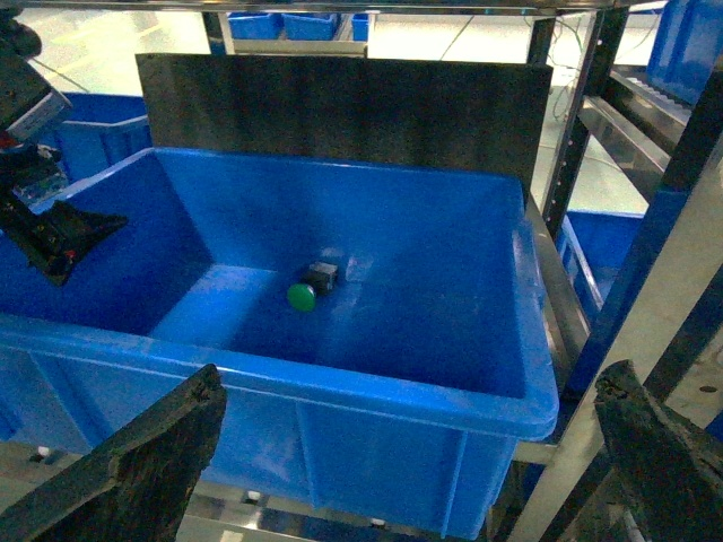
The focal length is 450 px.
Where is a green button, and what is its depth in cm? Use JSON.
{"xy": [302, 296], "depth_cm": 54.8}
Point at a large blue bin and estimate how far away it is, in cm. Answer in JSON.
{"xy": [385, 403], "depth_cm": 24.1}
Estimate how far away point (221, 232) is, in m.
0.624
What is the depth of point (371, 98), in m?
0.504
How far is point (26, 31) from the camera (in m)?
0.309
